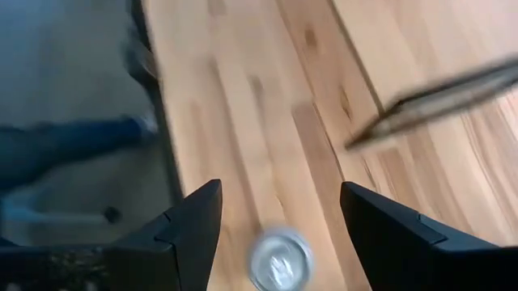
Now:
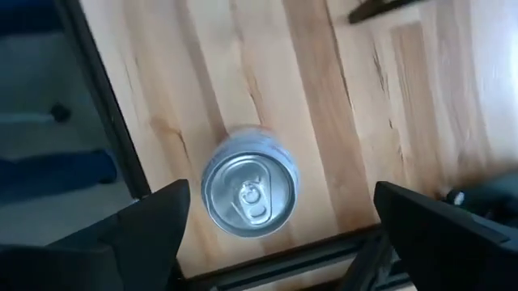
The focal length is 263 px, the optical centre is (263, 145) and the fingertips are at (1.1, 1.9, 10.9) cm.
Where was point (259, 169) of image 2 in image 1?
[285, 248]
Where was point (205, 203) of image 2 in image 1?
[251, 275]
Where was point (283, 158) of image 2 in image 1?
[299, 240]
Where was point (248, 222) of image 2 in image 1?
[278, 287]
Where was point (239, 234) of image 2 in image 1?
out of view
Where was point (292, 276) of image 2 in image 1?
out of view
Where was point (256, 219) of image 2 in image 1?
[283, 285]
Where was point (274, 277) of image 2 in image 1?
out of view
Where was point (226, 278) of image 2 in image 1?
out of view
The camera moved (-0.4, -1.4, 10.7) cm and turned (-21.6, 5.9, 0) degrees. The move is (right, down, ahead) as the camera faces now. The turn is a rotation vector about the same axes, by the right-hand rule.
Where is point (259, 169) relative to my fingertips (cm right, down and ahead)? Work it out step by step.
Match in image 1: (285, 248)
Lens distortion: small
Without the rotation = (285, 248) rotated by (21.6, -5.9, 0) degrees = (257, 144)
Shift in y = 144 − 169 = -25 px
Pixels from centre = 144 − 145 = -1 px
Depth = (focal length × move down − pixels from centre × move ahead) / shift = (263 × (-1.4) − (-1) × 10.7) / (-25) = (-368.2 − (-10.7)) / (-25) = -357.5 / (-25) = 14.3 cm
Right of the camera = (x − centre x) × depth / focal length = (259 − 263) × 14.3 / 263 = -0.2 cm
Down from the camera = (y − centre y) × depth / focal length = (169 − 145) × 14.3 / 263 = 1.3 cm
Offset = (right, down, depth) − fingertips = (-0.2, 1.3, 14.3) − (1.1, 1.9, 10.9) = (-1.3, -0.6, 3.4) cm
Between the fingers? no
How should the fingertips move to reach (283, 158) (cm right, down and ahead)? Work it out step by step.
Match in image 1: (299, 240)
Lens distortion: small, but the shift is too small to rely on once the turn is undone
Depth ≈ 15.5 cm
Right of the camera = (x − centre x) × depth / focal length = (283 − 263) × 15.5 / 263 = 1.2 cm
Down from the camera = (y − centre y) × depth / focal length = (158 − 145) × 15.5 / 263 = 0.8 cm
Offset = (right, down, depth) − fingertips = (1.2, 0.8, 15.5) − (1.1, 1.9, 10.9) = (0.1, -1.1, 4.6) cm
Between the fingers? no
